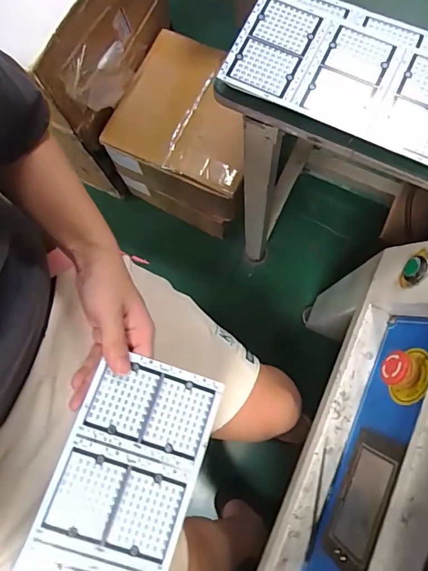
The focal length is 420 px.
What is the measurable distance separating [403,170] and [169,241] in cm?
80.8

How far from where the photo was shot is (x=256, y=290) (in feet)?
3.75

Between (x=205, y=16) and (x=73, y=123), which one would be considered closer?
(x=73, y=123)

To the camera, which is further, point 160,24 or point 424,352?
point 160,24

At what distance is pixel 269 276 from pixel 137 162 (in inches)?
18.08

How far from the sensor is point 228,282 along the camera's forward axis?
3.806 feet

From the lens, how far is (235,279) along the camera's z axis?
1159 millimetres

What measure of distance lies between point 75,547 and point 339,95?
47.5 centimetres

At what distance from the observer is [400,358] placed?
0.46 meters

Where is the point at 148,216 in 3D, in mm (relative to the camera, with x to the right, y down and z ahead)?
(-180, -193, 1166)

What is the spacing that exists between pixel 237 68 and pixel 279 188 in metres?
0.62

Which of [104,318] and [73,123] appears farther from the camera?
[73,123]

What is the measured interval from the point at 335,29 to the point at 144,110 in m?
0.57

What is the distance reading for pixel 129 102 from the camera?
0.92 metres

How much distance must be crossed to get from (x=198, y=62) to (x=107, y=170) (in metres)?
0.34

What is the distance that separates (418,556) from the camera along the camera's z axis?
36.0 cm

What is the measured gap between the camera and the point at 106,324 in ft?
1.28

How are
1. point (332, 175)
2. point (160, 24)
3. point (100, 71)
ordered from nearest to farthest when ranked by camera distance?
point (100, 71) → point (160, 24) → point (332, 175)

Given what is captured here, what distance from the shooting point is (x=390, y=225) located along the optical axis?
2.808 feet

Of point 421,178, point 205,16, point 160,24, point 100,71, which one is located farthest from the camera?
point 205,16

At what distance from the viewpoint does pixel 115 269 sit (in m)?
0.41

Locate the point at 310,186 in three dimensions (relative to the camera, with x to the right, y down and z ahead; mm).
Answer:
(280, -288, 1195)

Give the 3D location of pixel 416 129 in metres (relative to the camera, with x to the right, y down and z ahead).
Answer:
(0.200, -0.154, 0.401)
